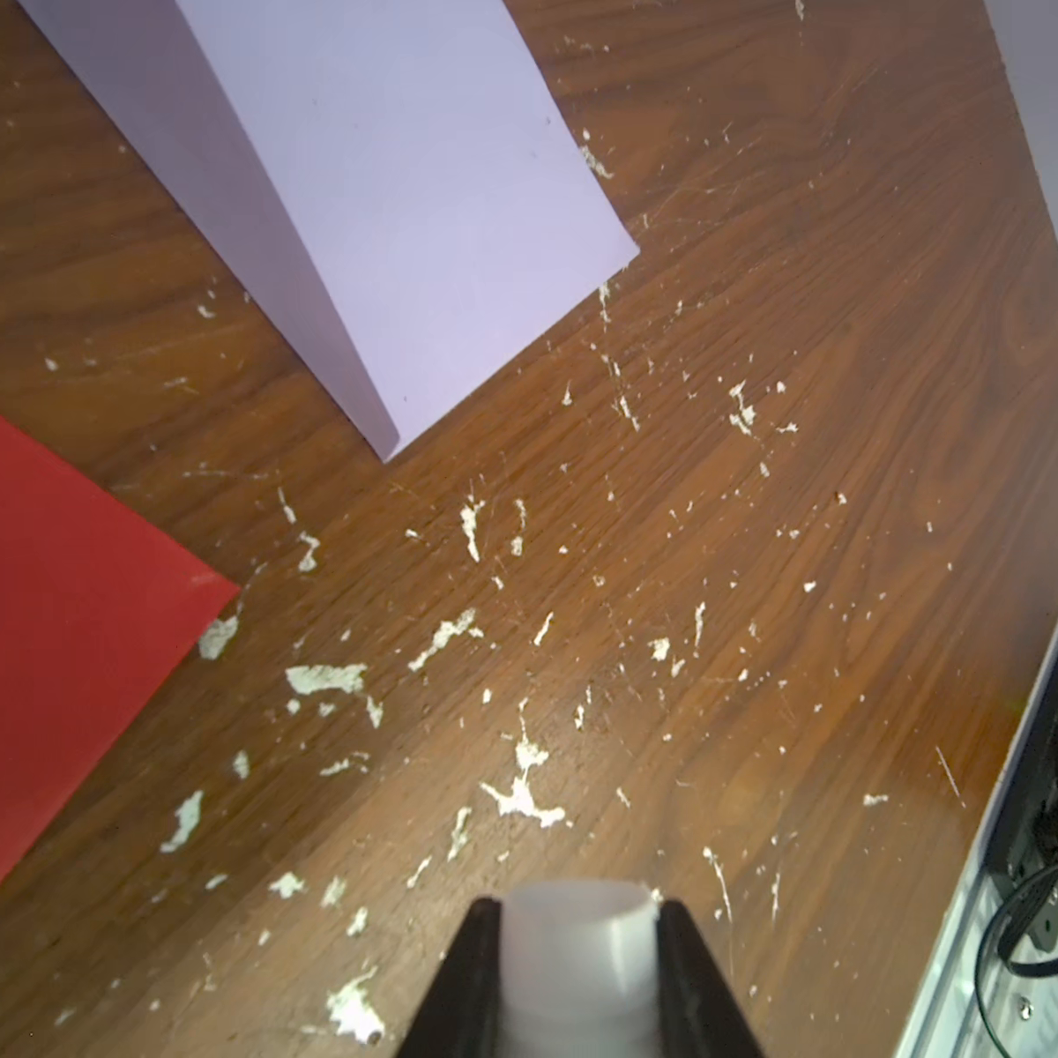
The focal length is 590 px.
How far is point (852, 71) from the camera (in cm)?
28.1
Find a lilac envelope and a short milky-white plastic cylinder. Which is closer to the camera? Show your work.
Lilac envelope: at (354, 137), depth: about 14.6 cm
Short milky-white plastic cylinder: at (578, 931), depth: about 7.2 cm
Compare the depths: 7.2 < 14.6
Closer to the camera: short milky-white plastic cylinder
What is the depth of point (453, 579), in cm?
15.3
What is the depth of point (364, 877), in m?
0.135
